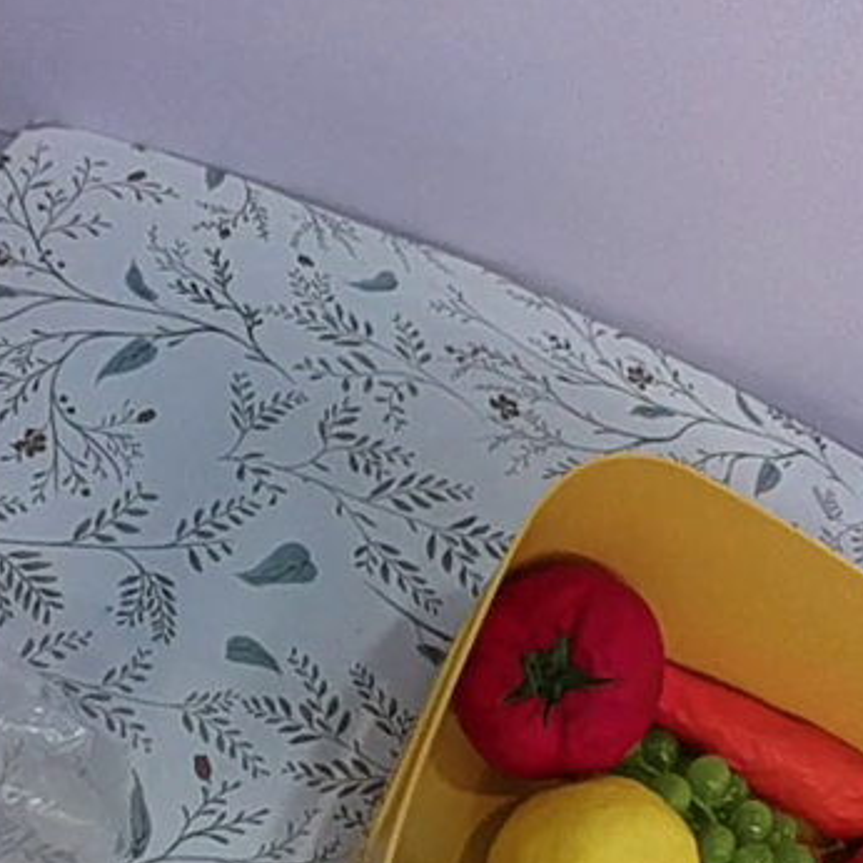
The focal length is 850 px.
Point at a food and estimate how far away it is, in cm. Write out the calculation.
Pixel: (554, 699)
Edges: (525, 775), (606, 571)
Apparent span = √((606 − 525)² + (775 − 571)²) = 219 px
Real span ≈ 7.7 cm
Depth = focal length × real span / apparent span = 850 × 7.7 / 219 = 29.9 cm
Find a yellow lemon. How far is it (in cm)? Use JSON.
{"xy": [594, 849], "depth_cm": 25.2}
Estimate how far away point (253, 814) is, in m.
0.298
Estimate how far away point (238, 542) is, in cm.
34.3
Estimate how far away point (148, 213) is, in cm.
40.7
